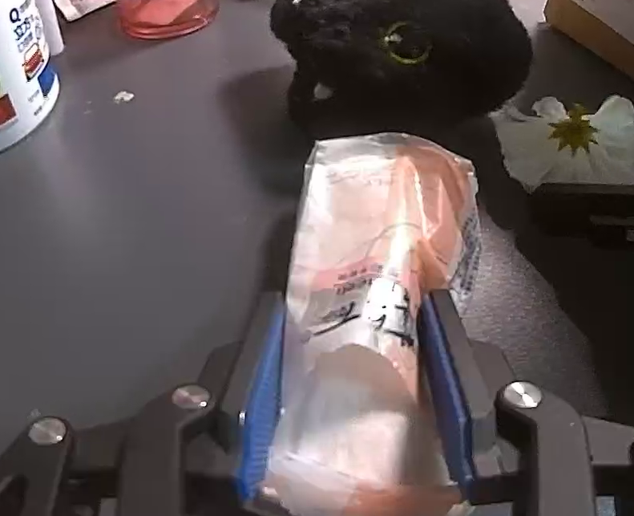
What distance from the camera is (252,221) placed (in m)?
0.162

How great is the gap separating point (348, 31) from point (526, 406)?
0.134m

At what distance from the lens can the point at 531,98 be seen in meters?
0.207

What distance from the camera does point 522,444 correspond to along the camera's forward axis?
75 millimetres

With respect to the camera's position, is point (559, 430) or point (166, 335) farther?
point (166, 335)

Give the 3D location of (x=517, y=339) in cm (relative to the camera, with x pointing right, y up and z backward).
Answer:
(6.0, -2.6, -13.9)

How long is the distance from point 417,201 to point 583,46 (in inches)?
7.74

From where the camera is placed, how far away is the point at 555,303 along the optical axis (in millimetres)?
147

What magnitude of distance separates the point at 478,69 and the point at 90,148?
0.152m

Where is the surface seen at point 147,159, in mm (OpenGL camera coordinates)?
(-65, 35, -176)

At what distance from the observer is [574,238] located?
16.1cm

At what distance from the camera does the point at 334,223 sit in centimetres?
13.0

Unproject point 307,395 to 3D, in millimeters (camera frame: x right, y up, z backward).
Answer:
(-2, -29, -100)

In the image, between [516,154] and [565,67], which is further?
[565,67]

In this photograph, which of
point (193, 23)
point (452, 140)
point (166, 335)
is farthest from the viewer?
point (193, 23)

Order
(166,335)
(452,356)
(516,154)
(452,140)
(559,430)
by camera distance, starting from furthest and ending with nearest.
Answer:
(452,140) > (516,154) > (166,335) > (452,356) > (559,430)

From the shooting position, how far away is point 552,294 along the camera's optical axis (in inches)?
5.85

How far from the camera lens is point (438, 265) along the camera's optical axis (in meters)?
0.125

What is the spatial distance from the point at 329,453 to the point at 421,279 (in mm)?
50

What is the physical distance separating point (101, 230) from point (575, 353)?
0.159 meters

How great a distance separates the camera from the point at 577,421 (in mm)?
72

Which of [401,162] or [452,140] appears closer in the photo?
[401,162]

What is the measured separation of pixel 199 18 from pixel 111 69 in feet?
0.176
